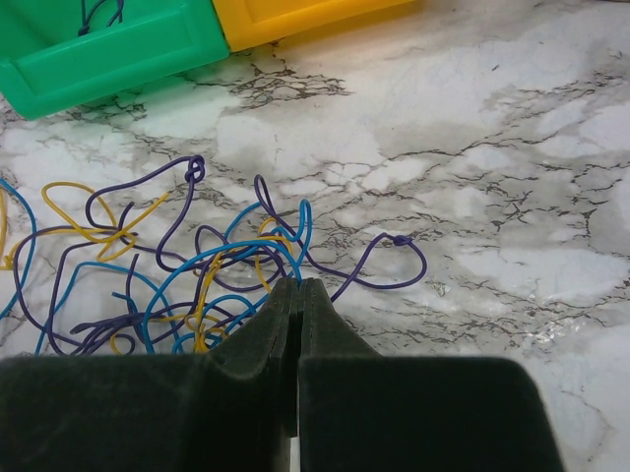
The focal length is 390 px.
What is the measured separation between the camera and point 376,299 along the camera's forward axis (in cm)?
18.7

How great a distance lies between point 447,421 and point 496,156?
193 mm

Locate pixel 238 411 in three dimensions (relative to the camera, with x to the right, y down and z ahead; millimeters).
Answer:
(-10, 22, 48)

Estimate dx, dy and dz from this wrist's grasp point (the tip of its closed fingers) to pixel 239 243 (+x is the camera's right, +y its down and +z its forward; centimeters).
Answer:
(-3.3, -1.7, 4.6)

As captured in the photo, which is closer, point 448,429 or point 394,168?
point 448,429

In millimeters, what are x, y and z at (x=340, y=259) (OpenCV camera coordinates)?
(11, 11, 194)

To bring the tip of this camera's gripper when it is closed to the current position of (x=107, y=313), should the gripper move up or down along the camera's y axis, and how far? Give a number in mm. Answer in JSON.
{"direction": "down", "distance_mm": 20}

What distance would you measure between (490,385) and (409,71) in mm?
214

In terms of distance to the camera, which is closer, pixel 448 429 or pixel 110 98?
pixel 448 429

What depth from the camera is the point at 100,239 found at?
0.697 ft

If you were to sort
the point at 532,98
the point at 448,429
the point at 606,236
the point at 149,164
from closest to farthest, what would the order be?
the point at 448,429, the point at 606,236, the point at 532,98, the point at 149,164

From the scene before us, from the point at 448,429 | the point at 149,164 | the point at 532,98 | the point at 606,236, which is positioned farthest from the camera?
the point at 149,164

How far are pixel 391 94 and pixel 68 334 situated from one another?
0.715 ft

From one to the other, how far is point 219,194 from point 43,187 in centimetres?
11.1

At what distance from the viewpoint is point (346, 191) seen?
0.203 meters

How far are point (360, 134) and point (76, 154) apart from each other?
171 millimetres

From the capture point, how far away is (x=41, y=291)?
0.213 meters

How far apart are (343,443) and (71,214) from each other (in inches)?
9.57

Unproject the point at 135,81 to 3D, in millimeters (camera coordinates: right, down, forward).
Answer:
(-98, -84, 205)

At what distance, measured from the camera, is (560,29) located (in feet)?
0.683

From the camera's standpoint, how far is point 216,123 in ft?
0.733

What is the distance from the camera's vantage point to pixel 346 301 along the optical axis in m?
0.189

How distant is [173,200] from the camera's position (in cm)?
21.5

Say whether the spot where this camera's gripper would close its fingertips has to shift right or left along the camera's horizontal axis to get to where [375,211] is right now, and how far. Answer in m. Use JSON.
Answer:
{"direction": "right", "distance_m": 0.036}

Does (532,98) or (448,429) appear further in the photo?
(532,98)

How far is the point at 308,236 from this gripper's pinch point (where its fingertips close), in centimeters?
5.3

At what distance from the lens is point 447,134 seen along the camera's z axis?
20.2 centimetres
